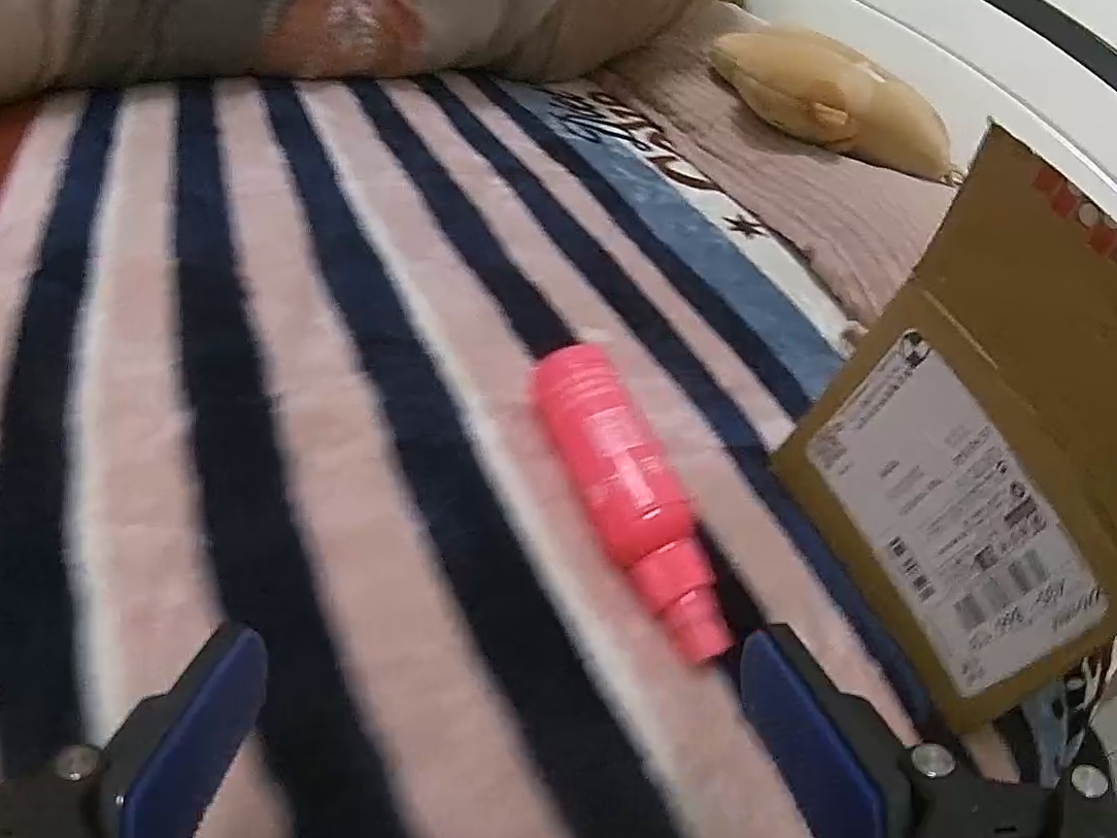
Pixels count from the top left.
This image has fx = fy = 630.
For a 1.9 in opening, is the pink bottle seen at x=636, y=501 narrow enough?

Yes

If you measured straight from the pink bottle seen at x=636, y=501 to the cardboard box seen at x=1042, y=440 with a ruler, what would you get?

5.6 in

Please report the distance between the lens and the tan plush toy seen at x=807, y=82.

16.4 in

Distance of the striped blanket seen at x=45, y=390 relative to the tan plush toy seen at x=807, y=82?

21.8 in

